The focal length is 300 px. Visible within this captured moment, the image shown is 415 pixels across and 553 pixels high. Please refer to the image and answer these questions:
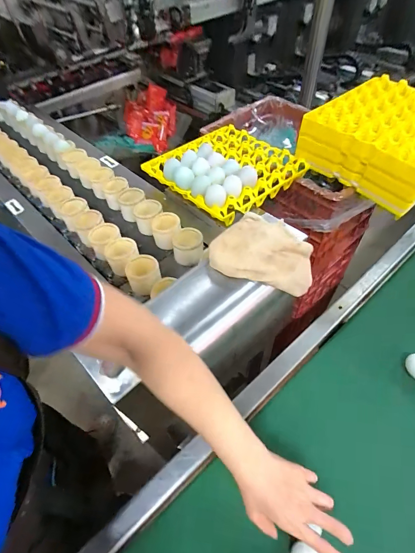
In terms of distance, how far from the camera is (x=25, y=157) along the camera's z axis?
0.86m

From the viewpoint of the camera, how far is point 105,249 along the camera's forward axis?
598mm

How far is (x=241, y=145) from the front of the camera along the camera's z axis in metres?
0.82

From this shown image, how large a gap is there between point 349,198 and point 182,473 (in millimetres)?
669

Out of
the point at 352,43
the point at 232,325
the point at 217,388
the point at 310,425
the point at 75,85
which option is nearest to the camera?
the point at 217,388

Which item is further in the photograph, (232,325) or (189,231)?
(189,231)

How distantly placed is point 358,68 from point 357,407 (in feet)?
5.87

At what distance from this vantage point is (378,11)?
5.717ft

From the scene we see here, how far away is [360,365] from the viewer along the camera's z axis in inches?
23.80

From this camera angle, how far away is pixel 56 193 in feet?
2.49

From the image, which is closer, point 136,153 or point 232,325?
point 232,325

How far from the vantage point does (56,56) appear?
126.5cm

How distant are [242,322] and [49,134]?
0.79 meters

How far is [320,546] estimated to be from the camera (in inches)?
13.40

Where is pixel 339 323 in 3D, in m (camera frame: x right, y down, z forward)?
(0.295, 0.109, 0.665)

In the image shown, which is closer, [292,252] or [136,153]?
[292,252]

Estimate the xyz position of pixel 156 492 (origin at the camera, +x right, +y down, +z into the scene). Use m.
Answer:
(-0.083, 0.352, 0.457)

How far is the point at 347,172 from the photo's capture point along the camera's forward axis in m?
0.70

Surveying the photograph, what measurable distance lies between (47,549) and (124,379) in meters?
0.26

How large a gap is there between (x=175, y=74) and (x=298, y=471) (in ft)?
6.25

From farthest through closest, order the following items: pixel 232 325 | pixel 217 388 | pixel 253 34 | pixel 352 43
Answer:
pixel 352 43 → pixel 253 34 → pixel 232 325 → pixel 217 388

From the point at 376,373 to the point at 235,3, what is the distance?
5.289ft

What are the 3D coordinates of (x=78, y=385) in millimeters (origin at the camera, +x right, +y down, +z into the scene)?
(-595, 512, 1370)
